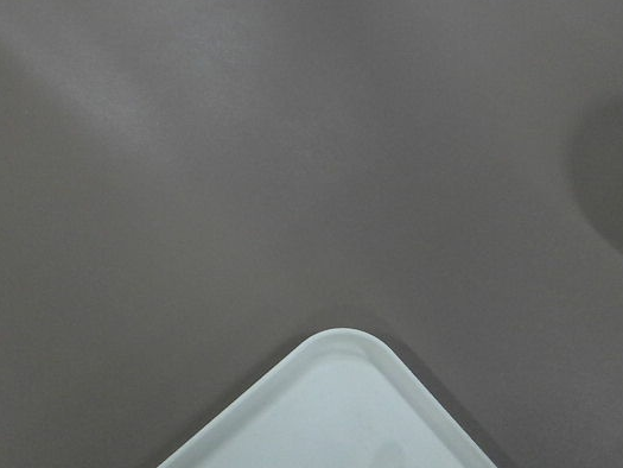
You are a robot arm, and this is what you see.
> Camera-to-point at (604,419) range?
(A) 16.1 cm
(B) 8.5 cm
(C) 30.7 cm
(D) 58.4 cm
C
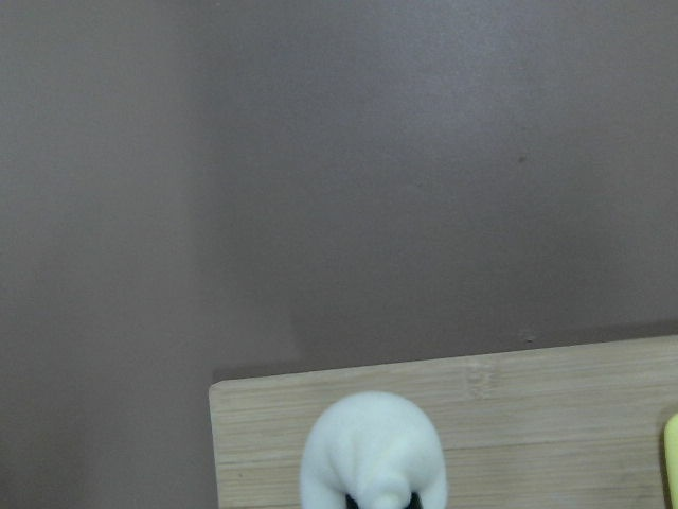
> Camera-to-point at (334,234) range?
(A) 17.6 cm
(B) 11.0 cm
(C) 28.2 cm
C
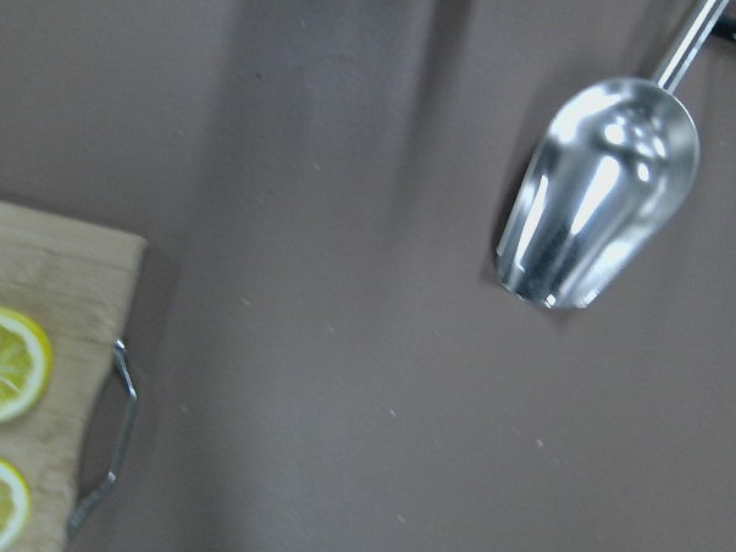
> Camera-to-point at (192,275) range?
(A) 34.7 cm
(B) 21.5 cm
A
